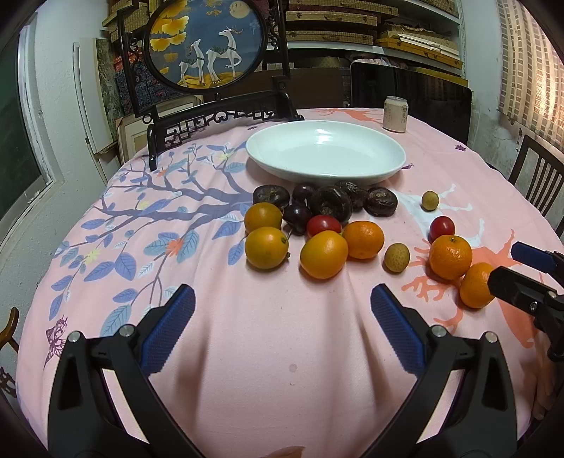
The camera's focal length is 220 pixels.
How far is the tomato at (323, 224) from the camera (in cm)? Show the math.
Physical size ≈ 3.1 cm
Endpoints: (306, 227), (339, 222)
Apparent size = sqrt((339 - 306)^2 + (227 - 222)^2) = 33 px
Distance = focal length * physical size / apparent size = 220 * 3.1 / 33 = 20.7 cm
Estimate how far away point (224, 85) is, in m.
0.434
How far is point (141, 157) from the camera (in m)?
0.457
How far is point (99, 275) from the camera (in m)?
0.185
